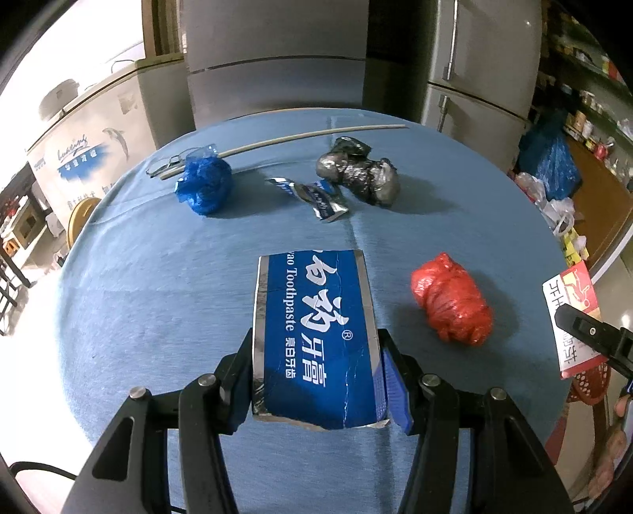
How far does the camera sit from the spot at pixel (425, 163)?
37.5 centimetres

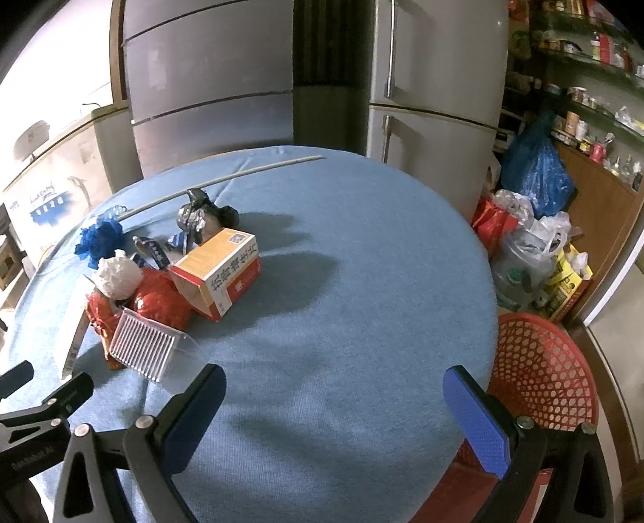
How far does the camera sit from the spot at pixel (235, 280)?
24.4 centimetres

